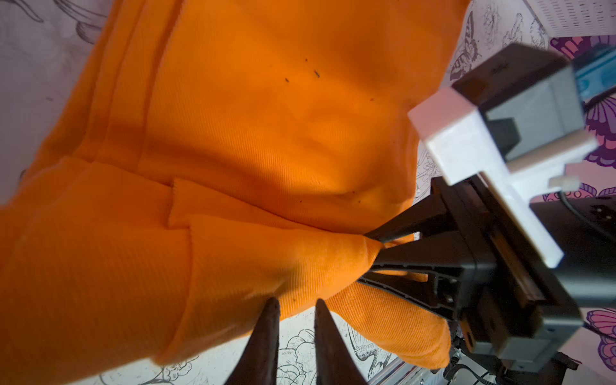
the surface at (538, 141) range from camera: 3.0 inches
greater camera distance (the surface at (254, 350), the surface at (335, 135)): The surface at (335, 135)
farther one between the surface at (453, 211) and the surface at (483, 308): The surface at (453, 211)
closer: the surface at (437, 158) or the surface at (459, 46): The surface at (437, 158)
est. distance the surface at (437, 158) to the surface at (335, 135): 3.0 inches
the surface at (459, 46)–the surface at (254, 350) distance: 15.1 inches
